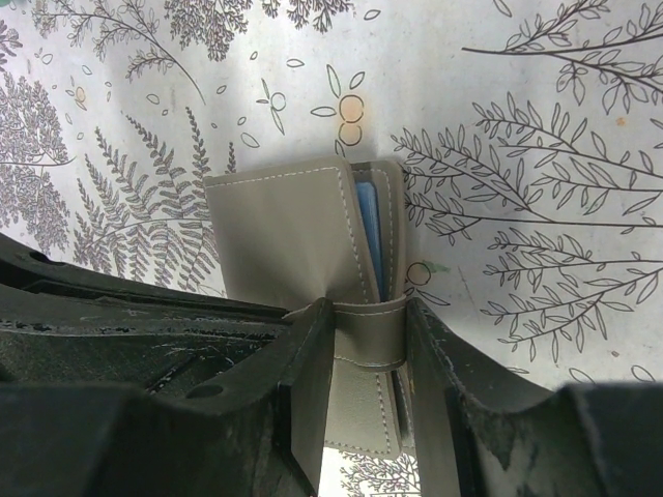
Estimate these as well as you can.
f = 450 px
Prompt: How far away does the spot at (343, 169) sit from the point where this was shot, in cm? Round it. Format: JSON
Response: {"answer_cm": 13}

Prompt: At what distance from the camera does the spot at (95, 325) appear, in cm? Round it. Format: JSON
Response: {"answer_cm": 12}

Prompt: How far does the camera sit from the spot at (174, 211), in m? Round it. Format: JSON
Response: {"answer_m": 0.21}

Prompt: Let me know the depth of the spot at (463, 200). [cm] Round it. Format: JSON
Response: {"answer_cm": 13}

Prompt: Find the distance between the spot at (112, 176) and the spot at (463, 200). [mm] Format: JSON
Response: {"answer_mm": 186}

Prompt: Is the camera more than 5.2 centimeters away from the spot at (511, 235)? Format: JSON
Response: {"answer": true}

